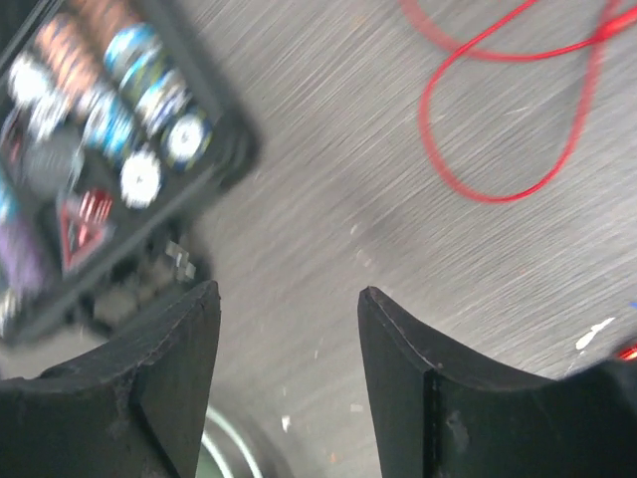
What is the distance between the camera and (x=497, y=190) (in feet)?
0.939

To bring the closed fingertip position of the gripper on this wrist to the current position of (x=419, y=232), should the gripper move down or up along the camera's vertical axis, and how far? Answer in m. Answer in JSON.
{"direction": "up", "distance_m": 0.024}

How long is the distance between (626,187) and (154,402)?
28.6 cm

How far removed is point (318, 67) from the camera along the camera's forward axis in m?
0.324

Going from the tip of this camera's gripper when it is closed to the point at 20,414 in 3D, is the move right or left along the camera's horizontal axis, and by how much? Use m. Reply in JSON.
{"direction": "left", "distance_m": 0.022}

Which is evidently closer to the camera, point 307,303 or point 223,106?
point 223,106

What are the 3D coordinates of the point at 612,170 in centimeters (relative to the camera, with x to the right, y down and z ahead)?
(17.4, -4.0, 26.3)

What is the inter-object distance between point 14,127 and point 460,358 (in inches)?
16.87

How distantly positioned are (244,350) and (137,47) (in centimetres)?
25.1

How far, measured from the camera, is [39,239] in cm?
37.4

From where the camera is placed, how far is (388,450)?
10.9cm

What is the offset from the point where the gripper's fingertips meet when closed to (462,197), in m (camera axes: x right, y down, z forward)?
(0.107, -0.047, 0.145)

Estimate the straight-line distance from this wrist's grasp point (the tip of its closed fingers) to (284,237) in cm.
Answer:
19.6

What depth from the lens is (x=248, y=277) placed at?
358 mm

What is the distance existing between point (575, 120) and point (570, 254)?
8.1 centimetres

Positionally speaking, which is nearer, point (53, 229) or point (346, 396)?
point (346, 396)

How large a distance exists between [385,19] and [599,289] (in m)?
0.225

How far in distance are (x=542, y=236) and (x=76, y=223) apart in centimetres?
35.8

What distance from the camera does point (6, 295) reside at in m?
0.386

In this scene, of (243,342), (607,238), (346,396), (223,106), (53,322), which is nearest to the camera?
(607,238)

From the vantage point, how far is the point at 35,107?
354 mm

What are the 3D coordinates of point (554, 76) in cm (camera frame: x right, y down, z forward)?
(14.5, -10.0, 27.1)

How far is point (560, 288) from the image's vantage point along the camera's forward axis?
0.277 metres

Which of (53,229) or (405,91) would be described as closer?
(405,91)

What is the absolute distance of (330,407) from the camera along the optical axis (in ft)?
1.112

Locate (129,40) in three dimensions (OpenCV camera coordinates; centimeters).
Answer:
(-13.7, -14.4, 30.6)

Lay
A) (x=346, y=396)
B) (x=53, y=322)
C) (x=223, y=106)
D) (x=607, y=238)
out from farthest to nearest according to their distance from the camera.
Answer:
(x=53, y=322), (x=346, y=396), (x=223, y=106), (x=607, y=238)
